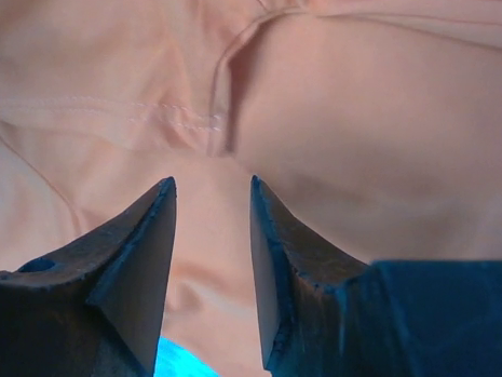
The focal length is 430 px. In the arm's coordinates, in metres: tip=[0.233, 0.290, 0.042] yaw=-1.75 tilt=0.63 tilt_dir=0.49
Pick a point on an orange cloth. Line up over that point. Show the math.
Orange cloth: at (343, 41)
Going straight down, the gripper lands at: (243, 157)
Offset right in the image ≈ 0.036 m
Offset up in the image ≈ 0.049 m
Image right, in the arm's axes = (cos(yaw), sin(yaw)) = (cos(-1.75), sin(-1.75)) = (-0.178, -0.984)
Image up, in the arm's axes = (-sin(yaw), cos(yaw)) = (0.984, -0.178)
Move = offset right × image right + offset up × image up = 0.036 × (-0.178, -0.984) + 0.049 × (0.984, -0.178) = (0.042, -0.044) m
New position = tip + move = (0.233, 0.290) + (0.042, -0.044) = (0.275, 0.246) m
Length of the move = √(0.042² + (-0.044)²) = 0.061 m
Lined up to begin with (within 0.02 m)? 0.061 ≥ 0.02, so no
